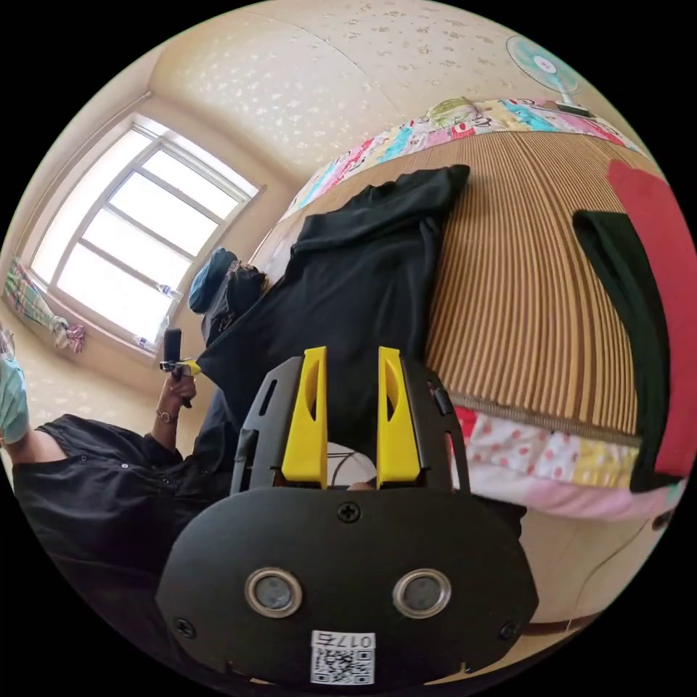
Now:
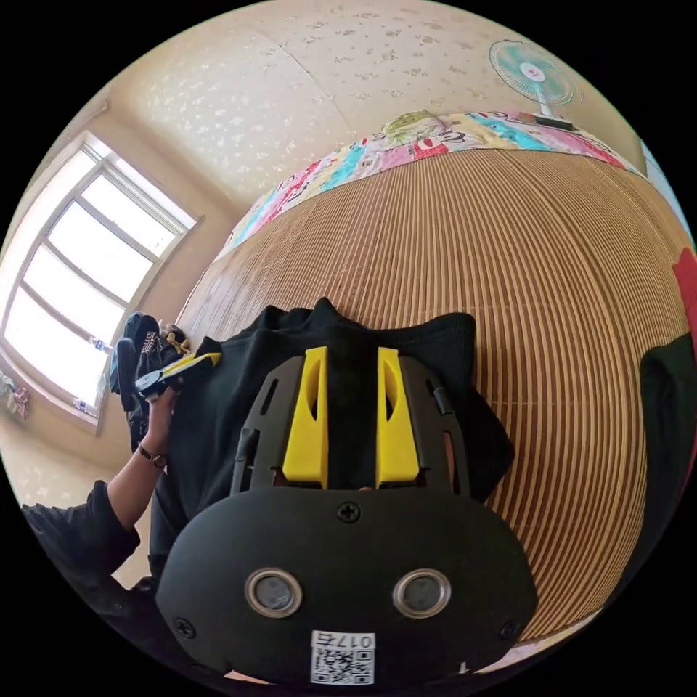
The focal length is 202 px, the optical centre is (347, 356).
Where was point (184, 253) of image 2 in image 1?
[248, 216]
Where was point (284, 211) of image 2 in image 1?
[346, 179]
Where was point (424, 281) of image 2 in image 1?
hidden
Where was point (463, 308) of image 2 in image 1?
[459, 214]
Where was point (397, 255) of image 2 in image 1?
hidden
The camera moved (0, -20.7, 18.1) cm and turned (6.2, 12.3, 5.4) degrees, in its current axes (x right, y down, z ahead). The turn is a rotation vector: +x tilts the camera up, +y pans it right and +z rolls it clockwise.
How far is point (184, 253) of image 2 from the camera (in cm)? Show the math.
Match in image 1: (248, 216)
Lens distortion: too large to triangulate
Depth by eye ≈ 132.9 cm
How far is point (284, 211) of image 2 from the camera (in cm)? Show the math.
Match in image 1: (346, 179)
Lens distortion: too large to triangulate
Depth by eye ≈ 72.0 cm
